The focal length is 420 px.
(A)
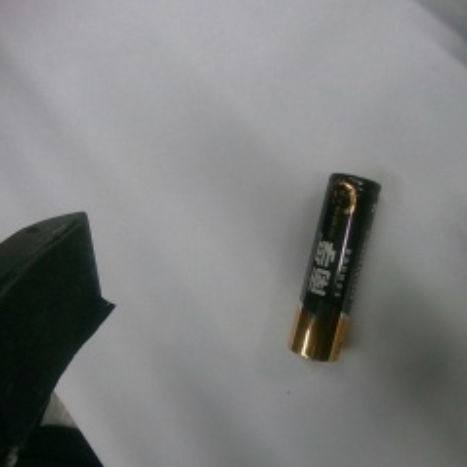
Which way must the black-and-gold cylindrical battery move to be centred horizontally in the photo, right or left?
left

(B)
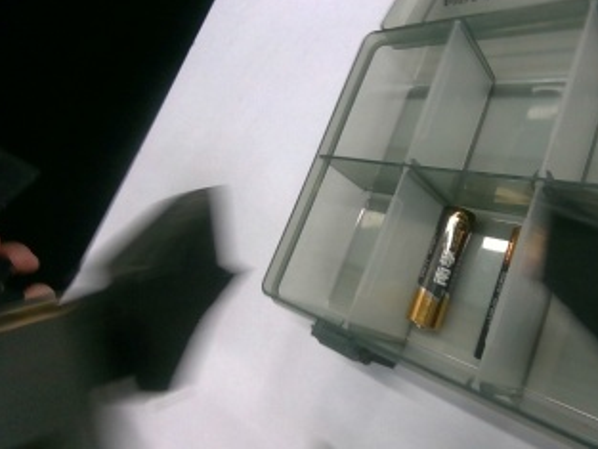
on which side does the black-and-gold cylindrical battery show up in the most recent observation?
right

